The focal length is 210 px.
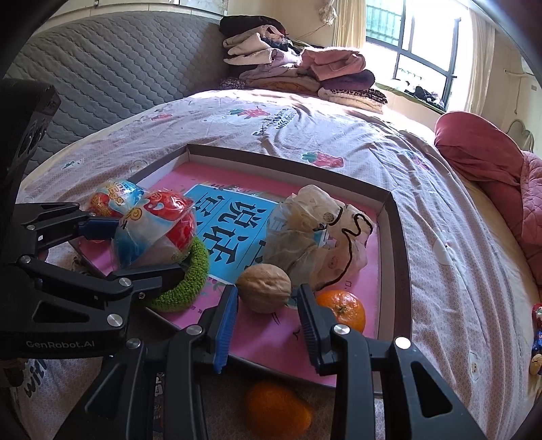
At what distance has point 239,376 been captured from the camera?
0.106 meters

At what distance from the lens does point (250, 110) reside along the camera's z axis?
50.8 cm

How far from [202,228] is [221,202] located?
0.144 feet

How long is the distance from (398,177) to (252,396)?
38.6 centimetres

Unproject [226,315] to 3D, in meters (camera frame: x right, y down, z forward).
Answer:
(-0.020, 0.037, 0.091)

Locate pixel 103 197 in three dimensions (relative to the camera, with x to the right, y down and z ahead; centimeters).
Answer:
(-15.3, -3.6, 14.6)

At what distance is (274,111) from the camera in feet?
1.677

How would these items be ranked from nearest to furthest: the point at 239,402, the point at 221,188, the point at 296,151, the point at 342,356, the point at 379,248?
the point at 342,356 < the point at 239,402 < the point at 379,248 < the point at 221,188 < the point at 296,151

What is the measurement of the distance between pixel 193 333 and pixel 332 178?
9.06 inches

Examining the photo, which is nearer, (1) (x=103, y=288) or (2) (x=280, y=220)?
(1) (x=103, y=288)

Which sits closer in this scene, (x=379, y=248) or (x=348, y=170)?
(x=379, y=248)

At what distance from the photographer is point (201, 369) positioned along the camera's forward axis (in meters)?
0.064

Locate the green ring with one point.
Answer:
(190, 284)

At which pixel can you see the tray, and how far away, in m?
[395,237], 0.179 m

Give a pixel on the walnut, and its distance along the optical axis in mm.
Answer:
(264, 288), 119 mm

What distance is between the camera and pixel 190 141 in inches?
13.16

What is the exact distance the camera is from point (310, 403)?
9.7 centimetres

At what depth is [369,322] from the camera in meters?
0.134

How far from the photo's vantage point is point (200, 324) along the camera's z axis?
8.4 centimetres

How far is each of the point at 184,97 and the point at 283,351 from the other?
115.0cm
